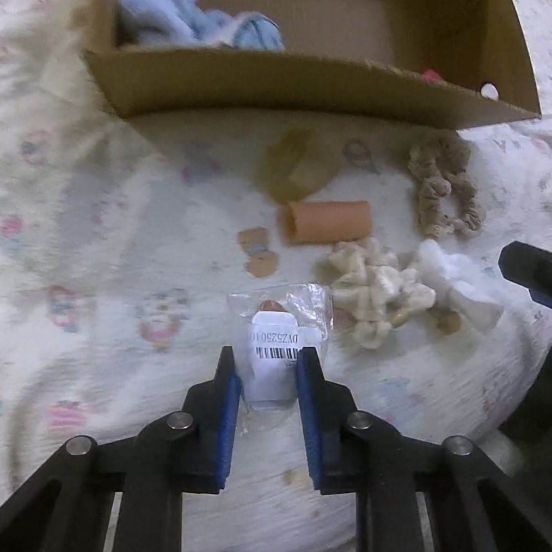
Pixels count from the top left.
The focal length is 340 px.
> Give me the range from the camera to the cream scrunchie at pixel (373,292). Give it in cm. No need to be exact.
About 17 cm.
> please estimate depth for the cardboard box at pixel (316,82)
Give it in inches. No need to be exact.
About 6 in.
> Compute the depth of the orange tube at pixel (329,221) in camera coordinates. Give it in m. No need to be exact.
About 0.19 m.
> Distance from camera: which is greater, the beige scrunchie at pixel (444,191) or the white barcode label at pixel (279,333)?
The beige scrunchie.
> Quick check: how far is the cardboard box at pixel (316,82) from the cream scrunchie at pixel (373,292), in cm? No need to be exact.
About 11 cm.
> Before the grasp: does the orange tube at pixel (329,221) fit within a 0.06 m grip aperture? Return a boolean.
True
